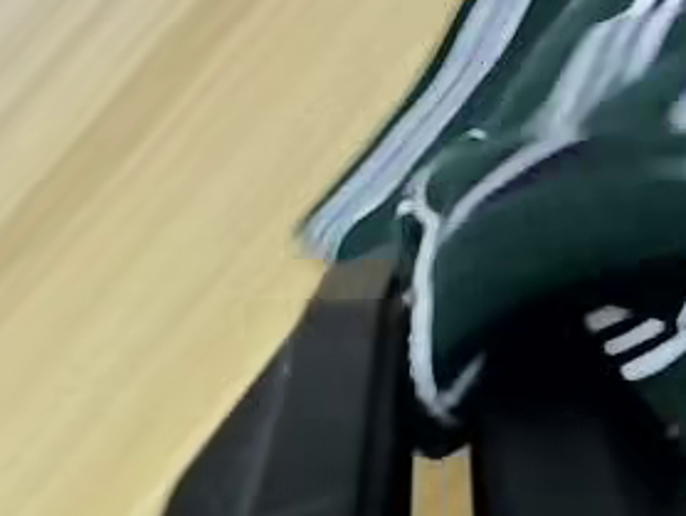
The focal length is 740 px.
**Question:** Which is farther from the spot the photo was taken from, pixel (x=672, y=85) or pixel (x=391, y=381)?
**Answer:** Pixel (x=672, y=85) is further.

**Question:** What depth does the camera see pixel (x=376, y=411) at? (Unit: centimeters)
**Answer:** Around 6.5 cm.

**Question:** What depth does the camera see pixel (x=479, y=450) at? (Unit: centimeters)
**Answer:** It's about 6.4 cm away.

